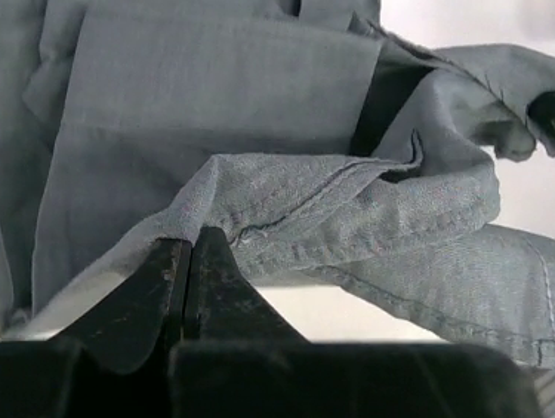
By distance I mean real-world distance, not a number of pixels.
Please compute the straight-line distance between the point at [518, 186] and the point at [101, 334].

55.9 centimeters

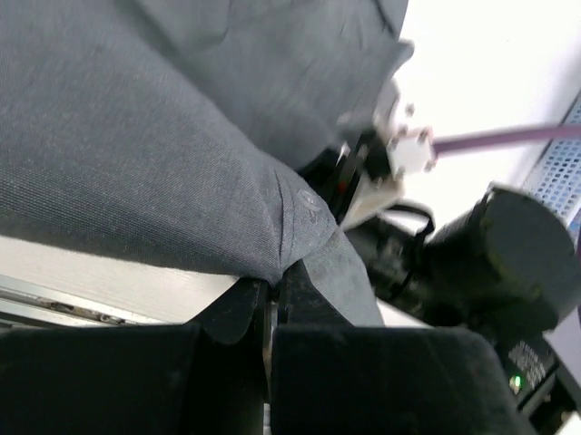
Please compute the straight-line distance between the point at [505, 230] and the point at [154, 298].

27.2 centimeters

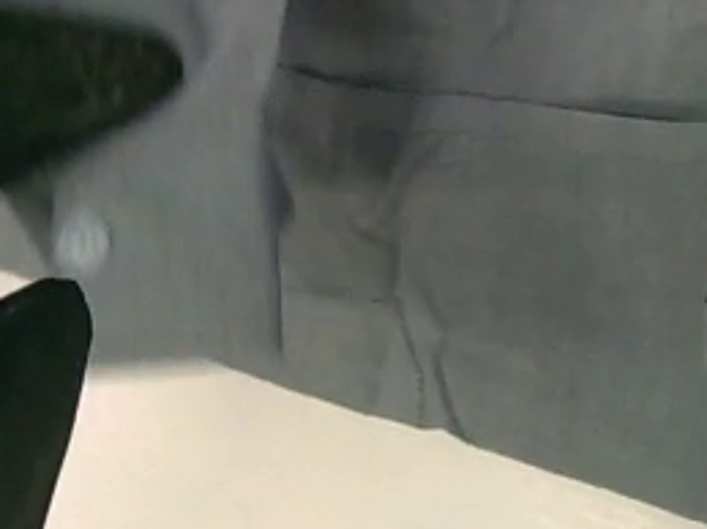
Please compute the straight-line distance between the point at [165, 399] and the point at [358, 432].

10.0 centimeters

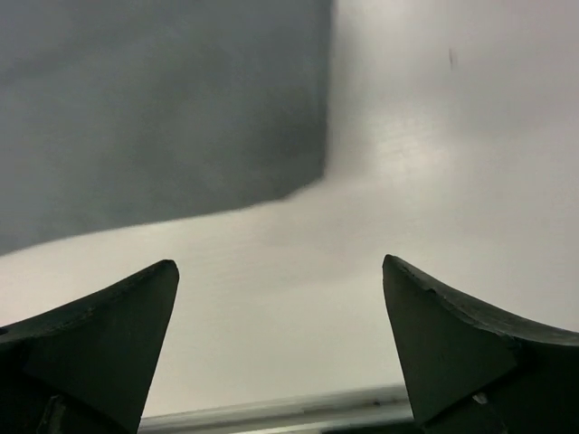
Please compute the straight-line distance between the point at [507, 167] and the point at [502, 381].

17.6 centimeters

